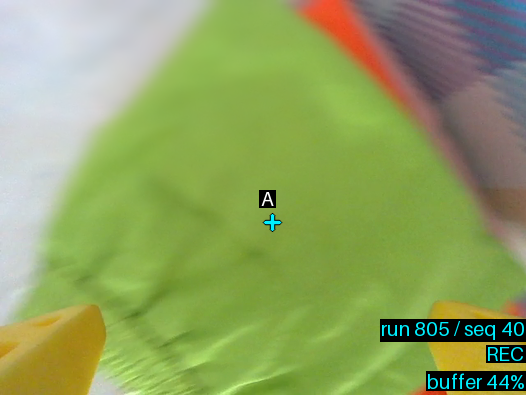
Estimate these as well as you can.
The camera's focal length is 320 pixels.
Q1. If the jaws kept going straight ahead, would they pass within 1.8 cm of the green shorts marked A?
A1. no

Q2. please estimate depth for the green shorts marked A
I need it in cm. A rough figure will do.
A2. 22

